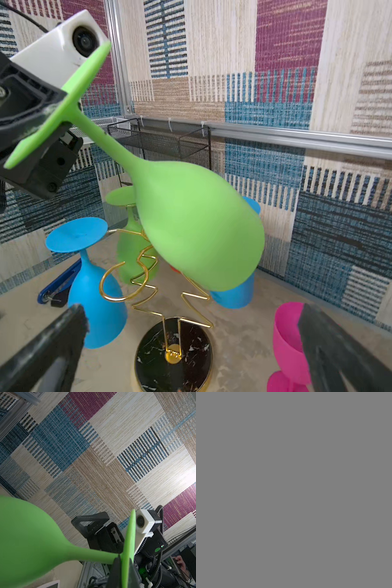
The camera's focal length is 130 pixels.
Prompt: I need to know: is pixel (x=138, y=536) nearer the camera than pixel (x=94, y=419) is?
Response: yes

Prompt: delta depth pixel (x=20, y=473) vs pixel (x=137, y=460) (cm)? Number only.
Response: 12.5

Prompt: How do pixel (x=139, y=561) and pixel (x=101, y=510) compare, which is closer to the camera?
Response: pixel (x=139, y=561)

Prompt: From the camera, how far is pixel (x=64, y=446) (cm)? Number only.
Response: 67.3

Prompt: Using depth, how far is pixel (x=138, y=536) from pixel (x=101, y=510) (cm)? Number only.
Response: 49.8

